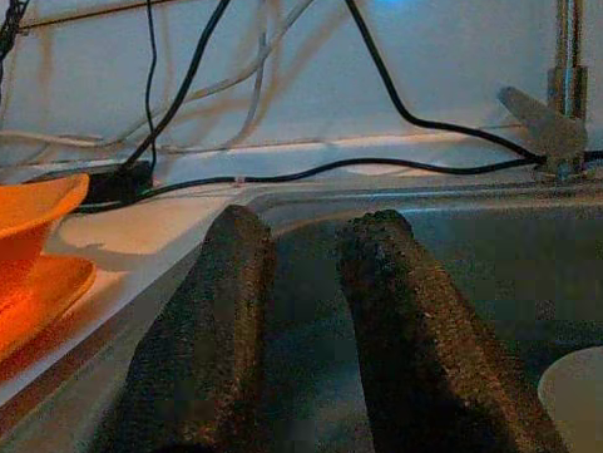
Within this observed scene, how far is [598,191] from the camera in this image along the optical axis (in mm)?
379

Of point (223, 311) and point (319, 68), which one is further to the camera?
point (319, 68)

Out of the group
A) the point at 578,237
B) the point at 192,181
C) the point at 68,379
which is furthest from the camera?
the point at 192,181

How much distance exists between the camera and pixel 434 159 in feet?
1.510

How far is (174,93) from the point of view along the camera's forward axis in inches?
19.96

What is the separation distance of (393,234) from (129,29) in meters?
0.498

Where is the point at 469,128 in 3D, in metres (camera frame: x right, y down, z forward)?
(0.142, -0.084, 0.427)

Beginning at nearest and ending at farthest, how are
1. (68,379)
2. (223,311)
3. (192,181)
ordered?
(223,311), (68,379), (192,181)

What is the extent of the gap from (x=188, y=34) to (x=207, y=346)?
0.479 m

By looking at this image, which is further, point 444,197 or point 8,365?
point 444,197

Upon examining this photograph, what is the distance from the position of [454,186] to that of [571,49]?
0.433ft

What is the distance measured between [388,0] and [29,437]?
1.350ft

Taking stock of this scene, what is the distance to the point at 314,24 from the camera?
452 millimetres

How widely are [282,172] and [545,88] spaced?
248mm

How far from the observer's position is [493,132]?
0.441 m

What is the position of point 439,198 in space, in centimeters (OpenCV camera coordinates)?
(11.1, -2.3, 40.8)

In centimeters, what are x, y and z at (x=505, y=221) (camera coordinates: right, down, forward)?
(15.3, -0.4, 38.3)

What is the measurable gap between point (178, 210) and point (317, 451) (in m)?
0.236

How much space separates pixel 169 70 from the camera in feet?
1.642

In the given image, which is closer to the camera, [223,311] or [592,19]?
[223,311]

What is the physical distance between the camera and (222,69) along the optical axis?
1.601 feet

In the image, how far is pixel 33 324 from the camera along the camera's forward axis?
25.2 cm

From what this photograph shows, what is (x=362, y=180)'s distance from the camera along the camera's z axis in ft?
1.550
